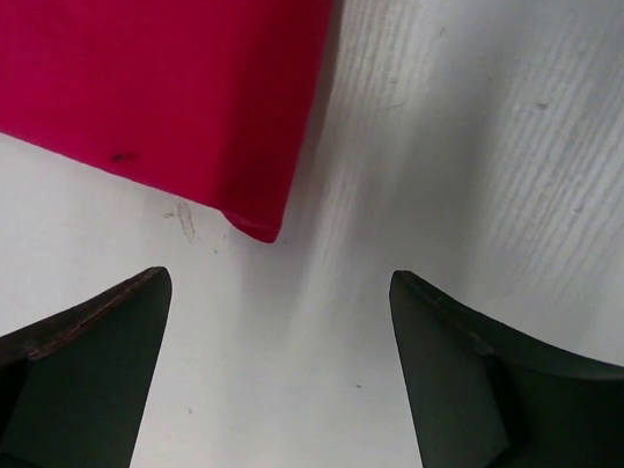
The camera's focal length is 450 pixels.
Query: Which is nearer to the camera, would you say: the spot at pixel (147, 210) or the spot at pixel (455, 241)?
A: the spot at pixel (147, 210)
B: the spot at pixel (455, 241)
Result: B
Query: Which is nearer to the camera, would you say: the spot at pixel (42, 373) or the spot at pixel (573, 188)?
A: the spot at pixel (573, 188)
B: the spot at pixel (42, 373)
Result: B
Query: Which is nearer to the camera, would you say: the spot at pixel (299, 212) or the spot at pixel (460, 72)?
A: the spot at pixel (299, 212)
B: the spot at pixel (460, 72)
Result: B
